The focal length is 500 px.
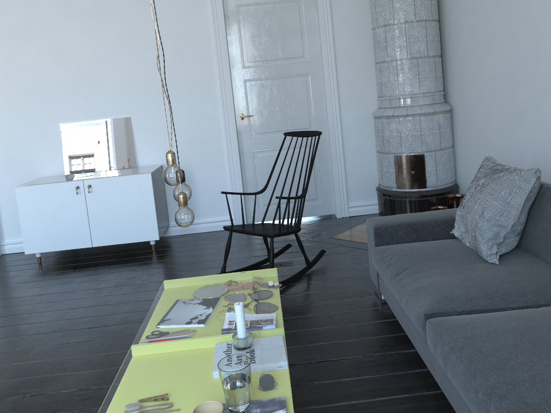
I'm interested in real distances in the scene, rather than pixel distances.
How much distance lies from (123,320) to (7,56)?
3081 millimetres

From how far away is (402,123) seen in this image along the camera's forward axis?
4.39 metres

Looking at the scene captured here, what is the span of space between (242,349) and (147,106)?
3541mm

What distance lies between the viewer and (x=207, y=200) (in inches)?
202

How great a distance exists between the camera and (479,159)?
13.5 feet

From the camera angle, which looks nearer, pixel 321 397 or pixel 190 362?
pixel 321 397

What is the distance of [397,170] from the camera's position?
452 cm

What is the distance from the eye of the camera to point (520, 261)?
2507 mm

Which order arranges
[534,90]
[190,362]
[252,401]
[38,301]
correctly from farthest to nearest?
[252,401], [190,362], [38,301], [534,90]

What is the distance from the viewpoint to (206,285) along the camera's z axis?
9.22 meters

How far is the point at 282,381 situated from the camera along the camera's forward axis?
10526 millimetres

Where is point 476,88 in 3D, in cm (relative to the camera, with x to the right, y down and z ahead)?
(161, -94, 396)

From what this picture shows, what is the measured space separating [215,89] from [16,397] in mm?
3185

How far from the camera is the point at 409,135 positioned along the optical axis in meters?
4.39

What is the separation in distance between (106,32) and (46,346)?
302 centimetres

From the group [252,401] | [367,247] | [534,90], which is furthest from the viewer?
[252,401]

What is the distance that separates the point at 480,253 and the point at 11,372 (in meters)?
2.51

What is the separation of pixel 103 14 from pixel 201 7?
3.13 feet

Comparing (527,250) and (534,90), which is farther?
(534,90)

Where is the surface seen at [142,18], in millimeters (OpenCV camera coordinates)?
(-1292, -1820, 4718)

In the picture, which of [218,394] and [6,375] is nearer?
[6,375]

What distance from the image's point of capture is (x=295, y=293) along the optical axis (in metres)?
3.42

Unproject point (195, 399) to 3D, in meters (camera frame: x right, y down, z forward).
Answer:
(-1.44, 3.45, 9.59)
